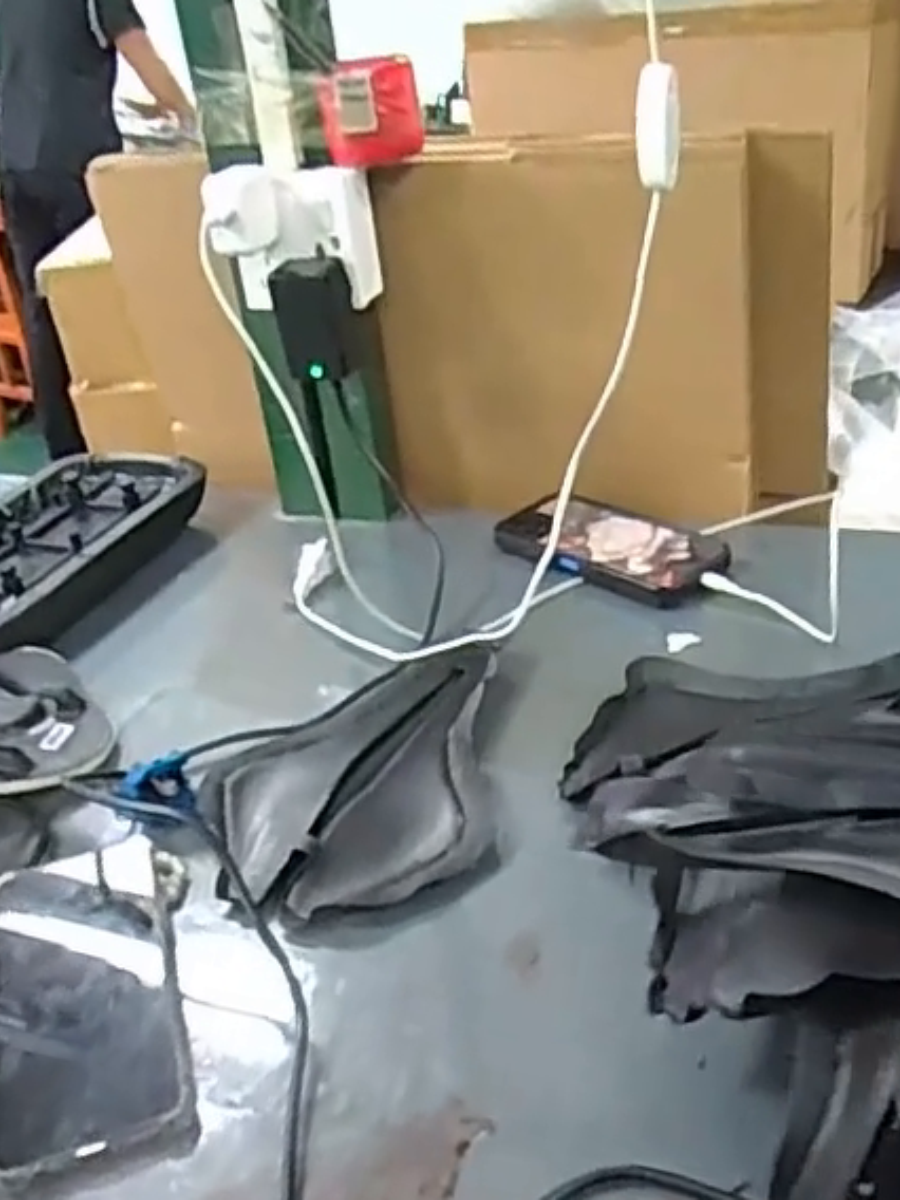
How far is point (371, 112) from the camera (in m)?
0.758
